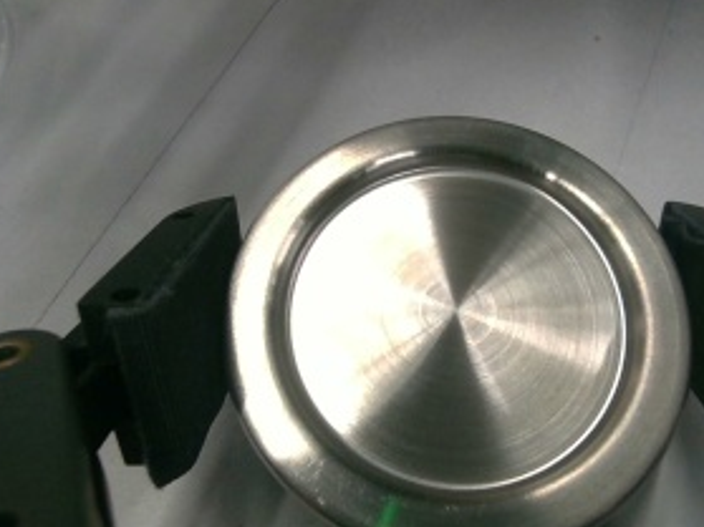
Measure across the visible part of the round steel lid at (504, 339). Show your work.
Real size ~ 6.2 cm
Edges: (233, 339), (687, 339)
Size in pixels = 687 - 233 = 454 px
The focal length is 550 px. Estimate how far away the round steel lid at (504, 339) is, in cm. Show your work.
Distance = focal length * real size / size in pixels = 550 * 6.2 / 454 = 7.5 cm
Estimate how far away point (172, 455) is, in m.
0.071
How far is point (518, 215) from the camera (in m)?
0.083
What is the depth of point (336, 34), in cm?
13.2
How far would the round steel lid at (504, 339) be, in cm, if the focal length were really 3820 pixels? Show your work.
Distance = focal length * real size / size in pixels = 3820 * 6.2 / 454 = 52.2 cm
